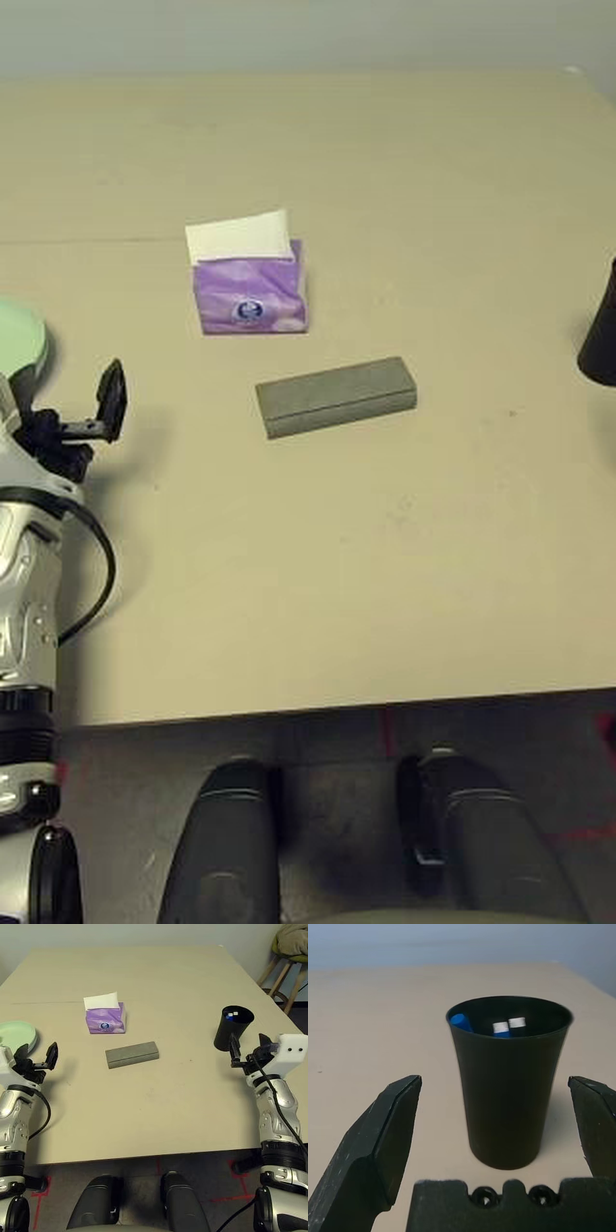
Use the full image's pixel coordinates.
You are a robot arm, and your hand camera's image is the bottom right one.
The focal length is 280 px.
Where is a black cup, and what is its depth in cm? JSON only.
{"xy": [509, 1079], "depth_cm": 16.8}
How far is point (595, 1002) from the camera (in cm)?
56.2
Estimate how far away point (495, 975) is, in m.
0.817
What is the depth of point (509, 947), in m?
1.346
